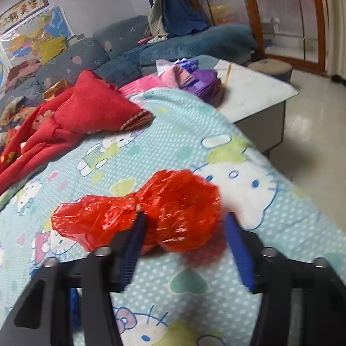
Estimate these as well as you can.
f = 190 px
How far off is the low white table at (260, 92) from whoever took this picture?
50.7 centimeters

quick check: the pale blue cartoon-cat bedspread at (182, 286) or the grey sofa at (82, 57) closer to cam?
The pale blue cartoon-cat bedspread

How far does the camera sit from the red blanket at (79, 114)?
29.2 centimeters

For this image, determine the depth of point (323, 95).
100.7 centimeters

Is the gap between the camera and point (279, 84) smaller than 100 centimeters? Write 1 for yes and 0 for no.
1

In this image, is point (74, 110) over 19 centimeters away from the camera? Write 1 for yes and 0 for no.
1

